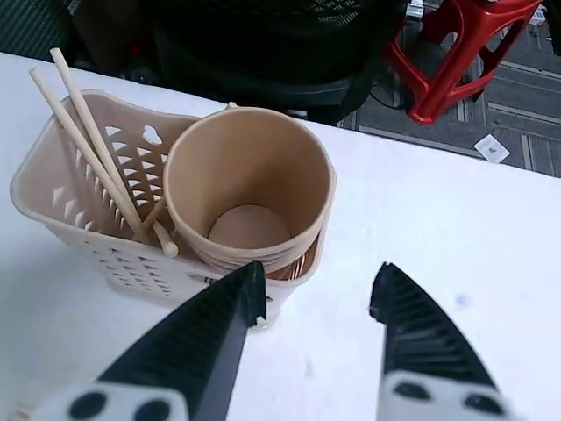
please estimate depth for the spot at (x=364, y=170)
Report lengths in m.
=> About 0.398m.
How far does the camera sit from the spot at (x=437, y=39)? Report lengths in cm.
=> About 140.4cm.
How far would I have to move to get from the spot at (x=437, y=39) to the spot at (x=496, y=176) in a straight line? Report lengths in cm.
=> About 118.2cm.
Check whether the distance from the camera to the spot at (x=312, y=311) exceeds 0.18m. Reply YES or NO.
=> YES.
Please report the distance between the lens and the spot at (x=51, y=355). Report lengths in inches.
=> About 11.6in.
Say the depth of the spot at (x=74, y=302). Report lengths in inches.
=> About 12.3in.
